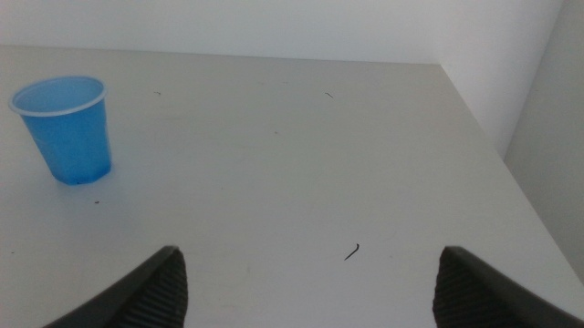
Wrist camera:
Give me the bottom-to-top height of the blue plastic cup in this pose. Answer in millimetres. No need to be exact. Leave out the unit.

73

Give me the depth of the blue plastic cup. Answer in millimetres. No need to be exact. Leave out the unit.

324

